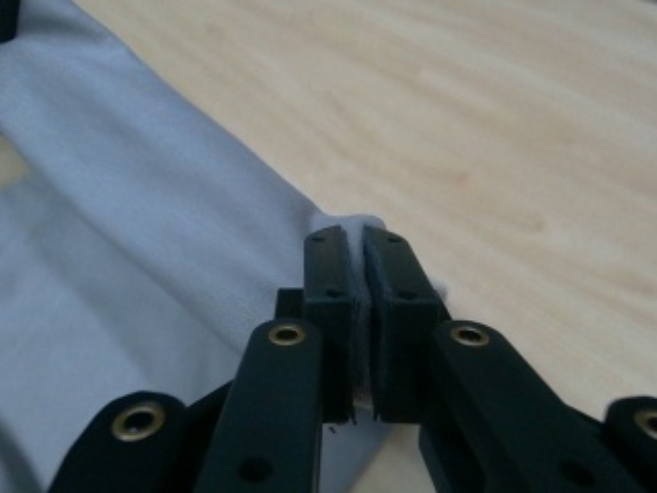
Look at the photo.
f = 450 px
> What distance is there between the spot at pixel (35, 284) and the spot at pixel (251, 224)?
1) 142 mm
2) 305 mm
1
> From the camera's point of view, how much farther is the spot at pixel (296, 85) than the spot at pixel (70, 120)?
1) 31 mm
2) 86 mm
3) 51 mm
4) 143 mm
4
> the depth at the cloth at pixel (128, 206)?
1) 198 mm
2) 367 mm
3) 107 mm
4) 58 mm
3
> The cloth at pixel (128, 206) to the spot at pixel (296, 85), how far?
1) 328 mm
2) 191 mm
2
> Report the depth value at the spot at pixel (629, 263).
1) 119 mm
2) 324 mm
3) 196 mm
3
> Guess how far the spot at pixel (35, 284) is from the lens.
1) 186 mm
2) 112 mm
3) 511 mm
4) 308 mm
1
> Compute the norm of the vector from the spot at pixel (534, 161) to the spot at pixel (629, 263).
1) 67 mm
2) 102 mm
1
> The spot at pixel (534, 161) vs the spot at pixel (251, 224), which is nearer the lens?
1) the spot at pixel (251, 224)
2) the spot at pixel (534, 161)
1
